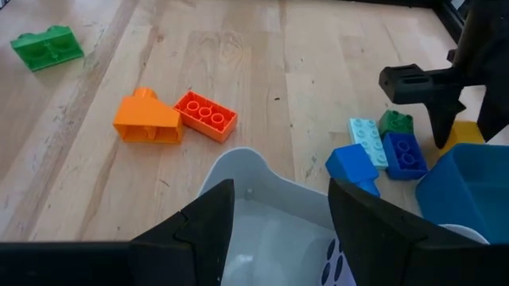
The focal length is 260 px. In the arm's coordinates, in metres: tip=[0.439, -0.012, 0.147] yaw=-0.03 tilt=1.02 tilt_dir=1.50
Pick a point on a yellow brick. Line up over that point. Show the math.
Yellow brick: pixel (465, 133)
Going straight down, the gripper lands at: (257, 266)
Error right in the image ≈ 0.225 m
Error up in the image ≈ 0.130 m
Image right, in the arm's axes = (cos(yaw), sin(yaw)) = (cos(-0.03), sin(-0.03)) = (1.000, -0.030)
Image up, in the arm's axes = (-sin(yaw), cos(yaw)) = (0.030, 1.000)
Move = error right · image right + error up · image up = 0.225 · (1.000, -0.030) + 0.130 · (0.030, 1.000) = (0.229, 0.123) m
Target = tip + move = (0.439, -0.012) + (0.229, 0.123) = (0.668, 0.111) m
Distance to move = √(0.229² + 0.123²) = 0.260 m
Lined up before moving (within 0.02 m)? 0.260 ≥ 0.02, so no
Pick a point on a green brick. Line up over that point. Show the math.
Green brick: pixel (44, 48)
Going straight down, the gripper lands at: (257, 266)
Error right in the image ≈ -0.264 m
Error up in the image ≈ 0.229 m
Image right, in the arm's axes = (cos(yaw), sin(yaw)) = (cos(-0.03), sin(-0.03)) = (1.000, -0.030)
Image up, in the arm's axes = (-sin(yaw), cos(yaw)) = (0.030, 1.000)
Move = error right · image right + error up · image up = -0.264 · (1.000, -0.030) + 0.229 · (0.030, 1.000) = (-0.257, 0.237) m
Target = tip + move = (0.439, -0.012) + (-0.257, 0.237) = (0.182, 0.225) m
Distance to move = √((-0.257)² + 0.237²) = 0.350 m
Lined up before moving (within 0.02 m)? 0.350 ≥ 0.02, so no
